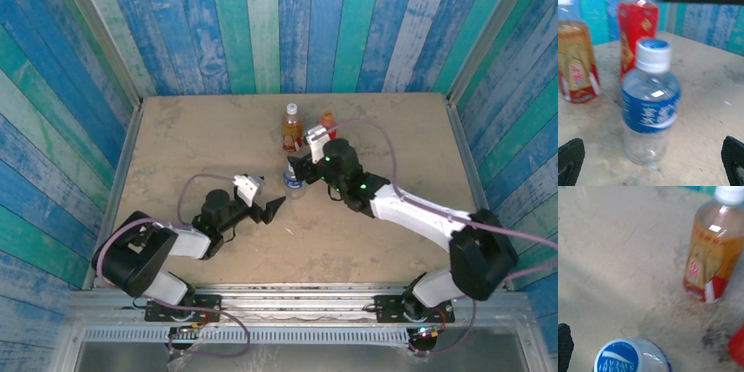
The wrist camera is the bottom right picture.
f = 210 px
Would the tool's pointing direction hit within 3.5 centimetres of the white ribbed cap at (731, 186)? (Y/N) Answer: N.
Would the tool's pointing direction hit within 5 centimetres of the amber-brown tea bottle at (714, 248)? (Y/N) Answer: N.
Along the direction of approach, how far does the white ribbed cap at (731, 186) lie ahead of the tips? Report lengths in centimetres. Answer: 13.5 centimetres along the approach axis.
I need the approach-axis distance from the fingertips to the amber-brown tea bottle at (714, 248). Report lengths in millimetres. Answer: I'd say 143 millimetres.
